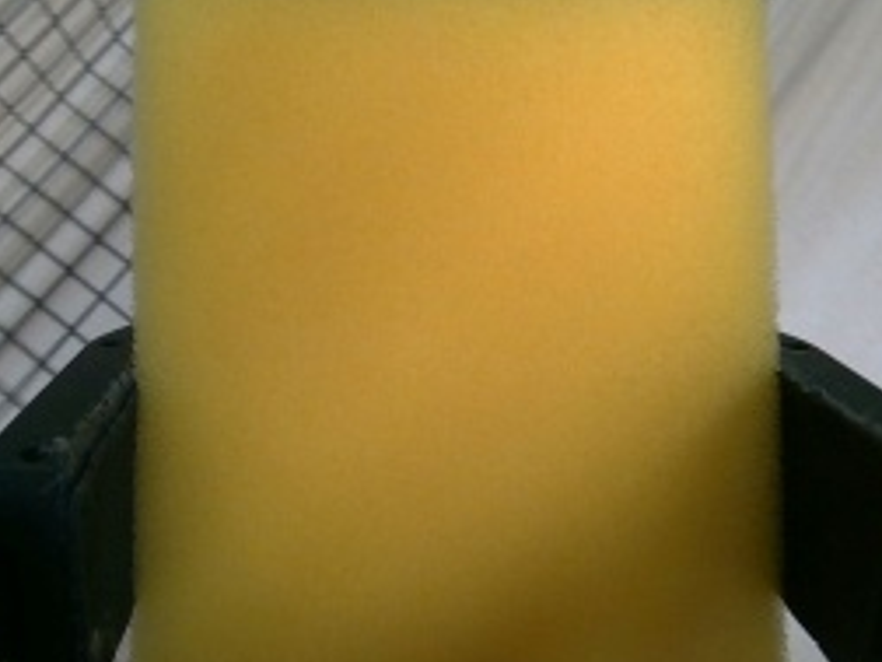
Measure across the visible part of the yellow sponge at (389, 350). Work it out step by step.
Physical size ≈ 6.7 cm
Opposite edges: (138, 350), (775, 350)
Size in pixels = 775 - 138 = 637 px
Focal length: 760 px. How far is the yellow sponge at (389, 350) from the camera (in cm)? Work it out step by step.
Depth = focal length × physical size / size in pixels = 760 × 6.7 / 637 = 8.0 cm
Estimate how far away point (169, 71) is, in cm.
7.6
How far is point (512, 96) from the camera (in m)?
0.075
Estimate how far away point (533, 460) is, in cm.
7.6
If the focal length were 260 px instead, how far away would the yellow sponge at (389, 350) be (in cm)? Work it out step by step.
Depth = focal length × physical size / size in pixels = 260 × 6.7 / 637 = 2.7 cm
